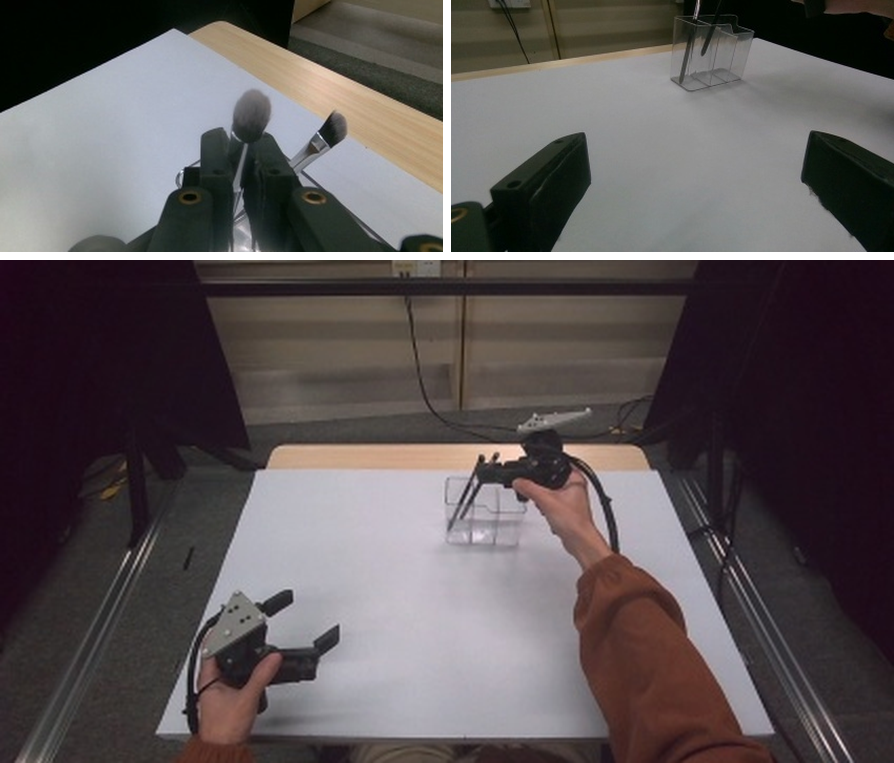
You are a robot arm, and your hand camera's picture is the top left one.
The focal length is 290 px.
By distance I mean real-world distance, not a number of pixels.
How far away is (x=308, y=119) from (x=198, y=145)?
12.5cm

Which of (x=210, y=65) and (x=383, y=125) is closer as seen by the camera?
(x=383, y=125)

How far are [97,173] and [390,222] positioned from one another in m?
0.284

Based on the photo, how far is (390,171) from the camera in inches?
10.28

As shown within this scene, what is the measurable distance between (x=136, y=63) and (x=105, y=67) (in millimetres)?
56

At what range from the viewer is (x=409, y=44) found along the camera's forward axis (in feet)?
4.846

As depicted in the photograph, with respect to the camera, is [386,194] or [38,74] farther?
[38,74]

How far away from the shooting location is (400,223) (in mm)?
228

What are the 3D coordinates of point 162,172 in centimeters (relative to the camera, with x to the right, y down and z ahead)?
(-6.3, 4.9, 29.7)

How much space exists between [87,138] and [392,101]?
14.93 inches

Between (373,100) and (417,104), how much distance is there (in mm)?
1057

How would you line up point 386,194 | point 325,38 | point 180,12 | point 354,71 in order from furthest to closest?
point 325,38, point 354,71, point 180,12, point 386,194

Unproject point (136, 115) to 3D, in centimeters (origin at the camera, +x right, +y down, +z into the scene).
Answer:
(-11.1, -1.5, 37.0)

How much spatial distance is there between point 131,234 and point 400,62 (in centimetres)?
152.7

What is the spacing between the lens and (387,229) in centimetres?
22.6

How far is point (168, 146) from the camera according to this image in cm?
32.3

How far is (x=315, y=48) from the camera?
158.8 centimetres

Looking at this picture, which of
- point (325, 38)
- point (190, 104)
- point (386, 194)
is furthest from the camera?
point (325, 38)

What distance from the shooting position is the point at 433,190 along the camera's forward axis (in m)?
0.243

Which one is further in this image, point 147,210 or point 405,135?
point 405,135

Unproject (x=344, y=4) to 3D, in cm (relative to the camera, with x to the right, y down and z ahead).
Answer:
(77.2, -76.7, 185.0)

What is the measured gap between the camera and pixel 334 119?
124 mm

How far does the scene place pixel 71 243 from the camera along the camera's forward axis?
25.4 centimetres
